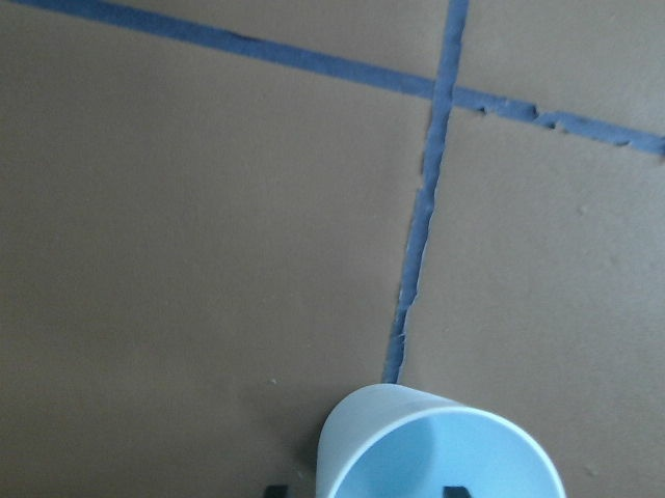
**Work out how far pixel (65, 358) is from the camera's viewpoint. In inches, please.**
Pixel (65, 358) sits about 8.1 in away.

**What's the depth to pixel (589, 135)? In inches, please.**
Estimated at 9.5 in.

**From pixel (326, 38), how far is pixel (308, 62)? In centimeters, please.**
Roughly 1.5 cm in a straight line.

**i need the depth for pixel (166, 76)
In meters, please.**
It's roughly 0.216 m from the lens.

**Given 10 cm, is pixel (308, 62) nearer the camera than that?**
no

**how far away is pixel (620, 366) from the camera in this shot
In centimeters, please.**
Looks like 23.8 cm.

